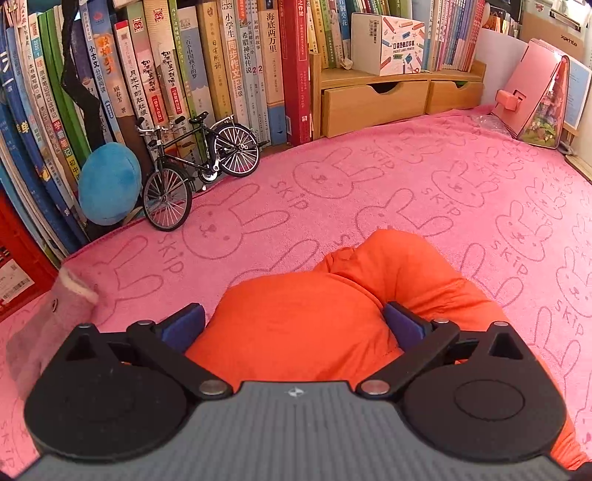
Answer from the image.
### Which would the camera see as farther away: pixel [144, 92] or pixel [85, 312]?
pixel [144, 92]

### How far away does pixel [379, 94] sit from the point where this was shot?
approximately 35.3 cm

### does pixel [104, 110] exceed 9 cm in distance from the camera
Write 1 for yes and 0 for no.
1

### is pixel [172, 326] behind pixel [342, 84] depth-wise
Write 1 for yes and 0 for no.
0

